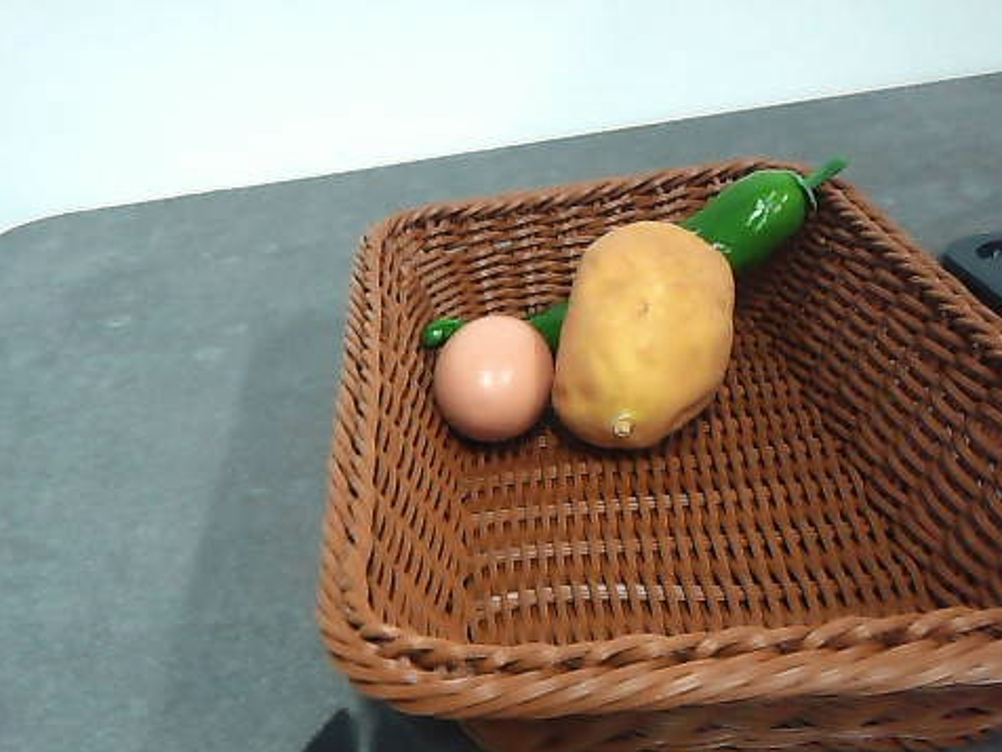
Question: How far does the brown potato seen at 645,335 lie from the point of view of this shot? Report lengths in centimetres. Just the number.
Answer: 30.3

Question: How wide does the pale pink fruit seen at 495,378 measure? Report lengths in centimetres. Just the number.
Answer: 4.2

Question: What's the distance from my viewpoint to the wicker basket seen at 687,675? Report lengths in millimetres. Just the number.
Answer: 191

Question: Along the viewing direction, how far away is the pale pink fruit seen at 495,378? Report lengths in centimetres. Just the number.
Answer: 33.5

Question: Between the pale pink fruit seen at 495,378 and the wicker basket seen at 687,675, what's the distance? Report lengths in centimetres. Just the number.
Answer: 16.5

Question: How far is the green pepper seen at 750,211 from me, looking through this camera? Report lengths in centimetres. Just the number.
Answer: 37.3

